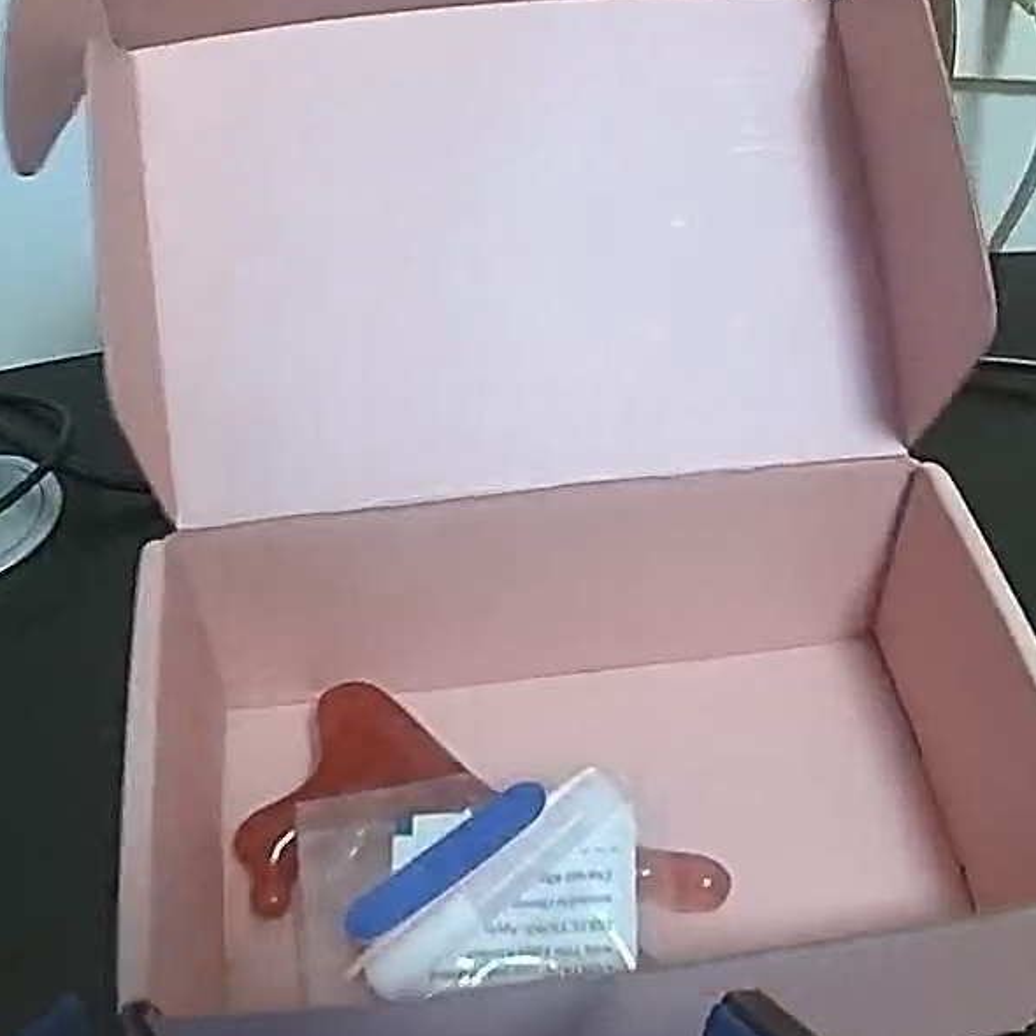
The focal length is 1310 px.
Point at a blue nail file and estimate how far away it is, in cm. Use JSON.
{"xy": [522, 801], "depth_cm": 26.1}
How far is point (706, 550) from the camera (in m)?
0.293
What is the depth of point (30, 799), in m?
0.309
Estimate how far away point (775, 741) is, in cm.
29.9
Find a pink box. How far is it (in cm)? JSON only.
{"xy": [541, 255], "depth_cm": 27.0}
